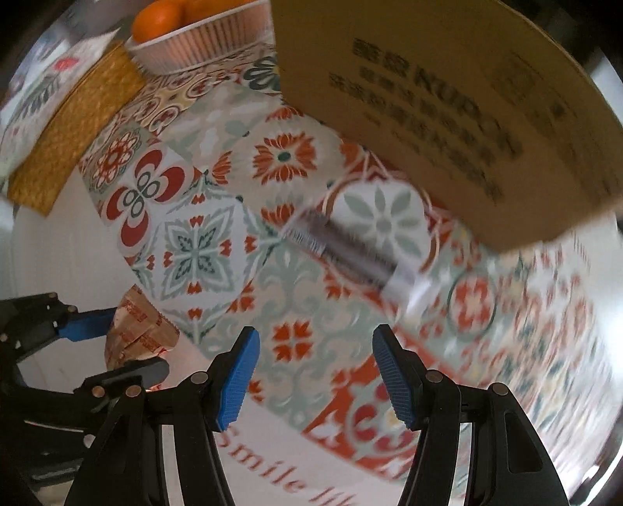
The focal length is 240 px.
line length point (305, 379) to point (503, 256) (centimetres) = 18.6
point (198, 399) camera range (centimetres) = 6.3
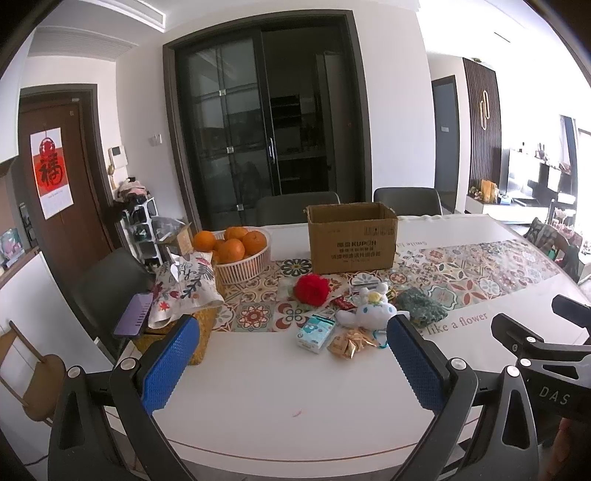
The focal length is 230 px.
line length point (196, 184) to point (132, 134) (centimetres) = 83.4
point (318, 62) camera range (centimetres) = 140.0
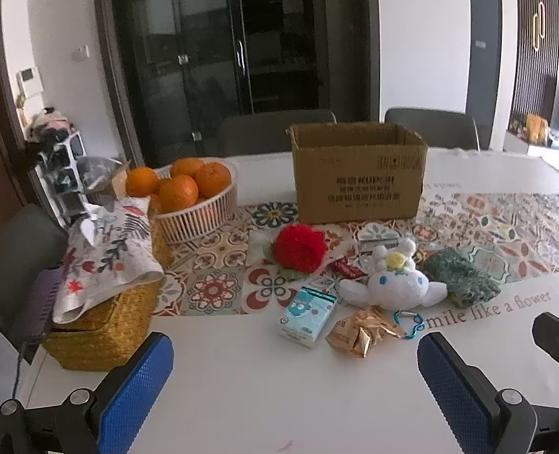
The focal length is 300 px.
line length point (100, 311) to point (262, 96) (centimetres) = 181.5
point (100, 311) camera range (centimetres) = 29.9
